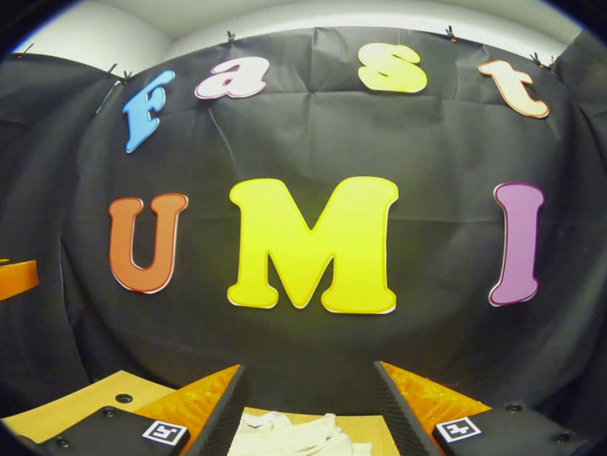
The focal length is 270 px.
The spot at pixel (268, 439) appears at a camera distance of 389mm.
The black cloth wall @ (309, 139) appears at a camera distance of 559mm.
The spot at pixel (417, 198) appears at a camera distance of 484mm.
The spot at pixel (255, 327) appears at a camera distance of 521mm.
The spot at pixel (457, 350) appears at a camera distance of 434mm.
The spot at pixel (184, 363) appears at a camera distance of 553mm.
